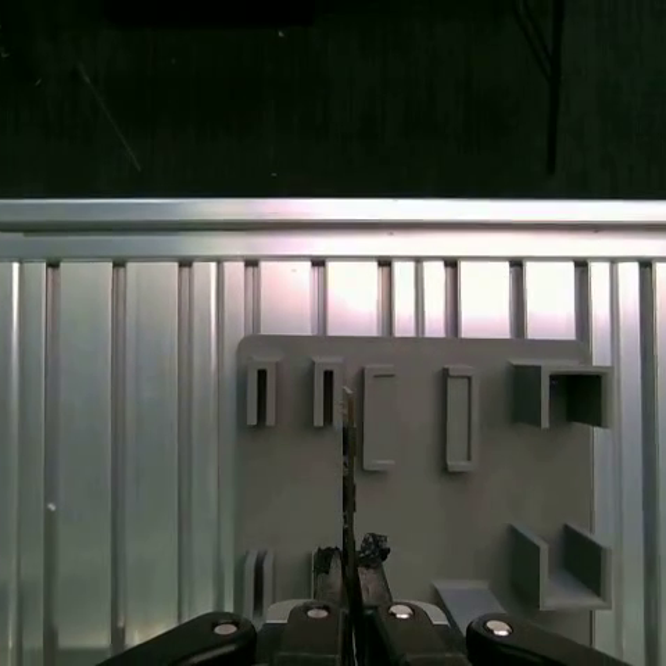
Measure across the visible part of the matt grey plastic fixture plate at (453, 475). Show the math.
True span ~ 20.5 cm
Edges: (238, 480), (591, 491)
Span in the image = sqrt((591 - 238)**2 + (491 - 480)**2) = 353 px
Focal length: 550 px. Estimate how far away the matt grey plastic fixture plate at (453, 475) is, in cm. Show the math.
Depth = focal length * true span / span in the image = 550 * 20.5 / 353 = 31.9 cm
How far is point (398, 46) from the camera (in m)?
1.12
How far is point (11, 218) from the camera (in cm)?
32.1
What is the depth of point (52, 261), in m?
0.32
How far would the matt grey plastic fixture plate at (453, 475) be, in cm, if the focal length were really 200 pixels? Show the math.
Depth = focal length * true span / span in the image = 200 * 20.5 / 353 = 11.6 cm
